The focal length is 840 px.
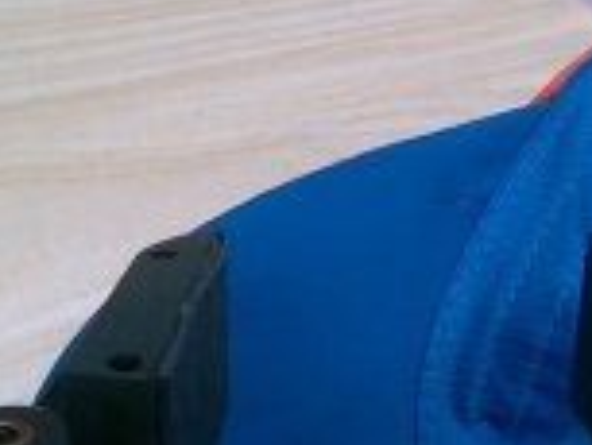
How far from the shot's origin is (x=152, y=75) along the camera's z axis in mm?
222

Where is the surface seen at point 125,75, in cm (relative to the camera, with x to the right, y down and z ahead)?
(-4.3, -3.7, 22.1)

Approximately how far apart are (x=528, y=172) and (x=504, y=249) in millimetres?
15

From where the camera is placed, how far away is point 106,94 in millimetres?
216

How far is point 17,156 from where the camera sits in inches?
7.89

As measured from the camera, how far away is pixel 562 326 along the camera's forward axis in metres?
0.138

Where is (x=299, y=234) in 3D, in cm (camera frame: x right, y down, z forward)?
(0.1, 0.2, 14.3)

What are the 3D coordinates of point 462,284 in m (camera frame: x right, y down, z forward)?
(0.029, 0.011, 0.144)

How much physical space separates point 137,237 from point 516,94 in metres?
0.109

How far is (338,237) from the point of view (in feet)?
0.469

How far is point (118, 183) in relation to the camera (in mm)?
197

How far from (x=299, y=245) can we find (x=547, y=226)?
0.043 metres

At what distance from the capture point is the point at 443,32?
242 mm

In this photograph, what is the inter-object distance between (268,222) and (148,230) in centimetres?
5.4

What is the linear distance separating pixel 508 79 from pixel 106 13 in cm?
11.1

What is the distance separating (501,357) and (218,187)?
0.084 meters

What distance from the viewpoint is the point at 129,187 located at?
197 millimetres

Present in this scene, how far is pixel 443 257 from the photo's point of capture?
0.144 meters
